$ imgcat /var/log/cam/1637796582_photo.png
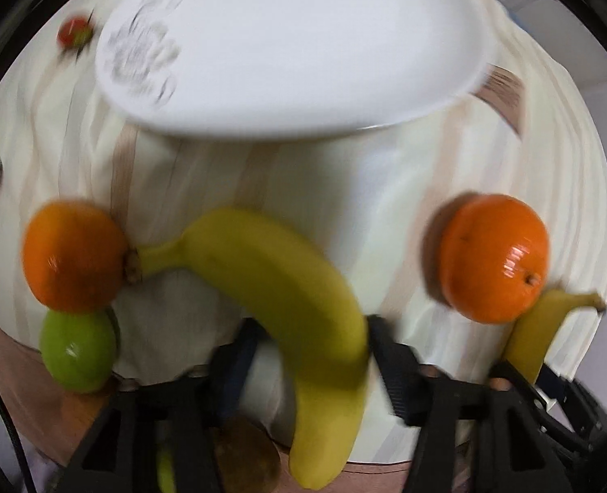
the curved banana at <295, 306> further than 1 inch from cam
yes
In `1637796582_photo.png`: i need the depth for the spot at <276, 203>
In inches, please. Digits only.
4
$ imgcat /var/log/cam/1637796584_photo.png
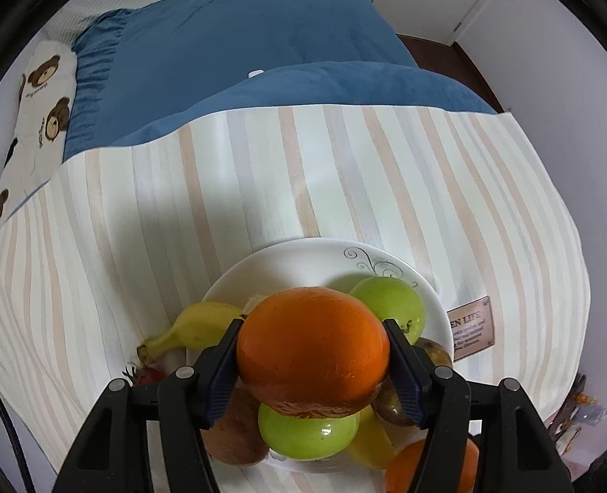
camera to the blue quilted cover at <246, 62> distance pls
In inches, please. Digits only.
21
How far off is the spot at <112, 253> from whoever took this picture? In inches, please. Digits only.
5
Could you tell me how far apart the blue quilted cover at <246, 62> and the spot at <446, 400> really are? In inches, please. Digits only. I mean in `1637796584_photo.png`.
30
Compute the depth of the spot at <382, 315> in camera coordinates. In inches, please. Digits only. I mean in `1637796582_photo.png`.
4
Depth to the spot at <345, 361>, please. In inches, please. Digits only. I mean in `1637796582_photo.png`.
4
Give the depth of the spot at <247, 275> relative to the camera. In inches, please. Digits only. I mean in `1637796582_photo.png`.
3
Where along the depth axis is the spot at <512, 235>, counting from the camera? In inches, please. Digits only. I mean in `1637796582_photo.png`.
3
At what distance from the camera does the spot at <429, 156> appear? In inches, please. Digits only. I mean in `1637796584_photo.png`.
8
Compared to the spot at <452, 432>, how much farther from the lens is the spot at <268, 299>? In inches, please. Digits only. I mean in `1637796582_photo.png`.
2
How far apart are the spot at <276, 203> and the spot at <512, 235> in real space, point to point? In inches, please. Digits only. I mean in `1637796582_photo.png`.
4
